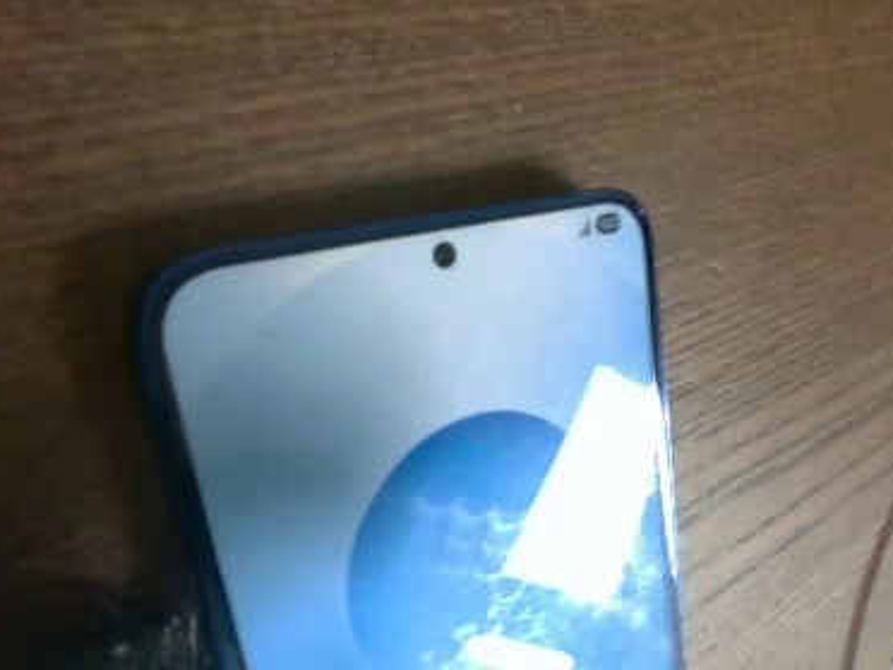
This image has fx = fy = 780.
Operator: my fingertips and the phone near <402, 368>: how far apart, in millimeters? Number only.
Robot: 43
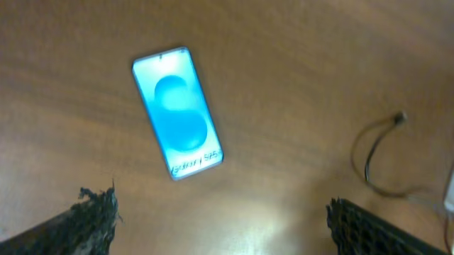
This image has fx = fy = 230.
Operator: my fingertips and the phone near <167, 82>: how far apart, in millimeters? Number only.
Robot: 233
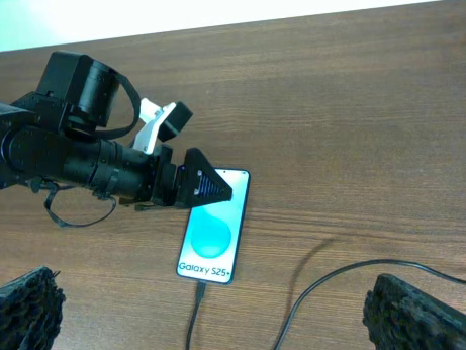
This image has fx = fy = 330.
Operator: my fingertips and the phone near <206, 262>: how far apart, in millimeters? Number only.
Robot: 341
